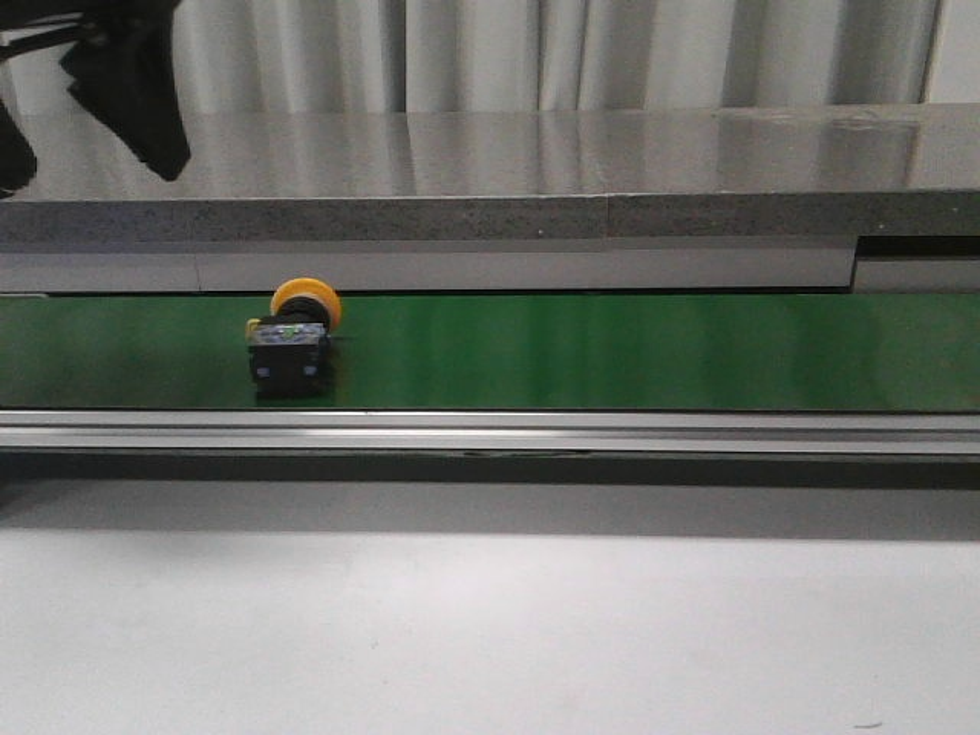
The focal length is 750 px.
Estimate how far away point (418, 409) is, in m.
0.359
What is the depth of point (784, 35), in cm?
121.1
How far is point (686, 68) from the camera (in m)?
1.208
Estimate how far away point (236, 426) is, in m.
0.369
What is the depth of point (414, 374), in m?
0.389
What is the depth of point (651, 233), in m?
0.662
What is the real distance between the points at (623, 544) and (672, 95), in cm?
103.3
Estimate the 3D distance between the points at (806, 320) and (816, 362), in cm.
5.4
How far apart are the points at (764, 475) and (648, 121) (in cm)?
97.2
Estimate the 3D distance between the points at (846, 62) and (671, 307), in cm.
104.1
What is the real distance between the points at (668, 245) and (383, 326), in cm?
32.9
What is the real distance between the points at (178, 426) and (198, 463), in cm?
8.0
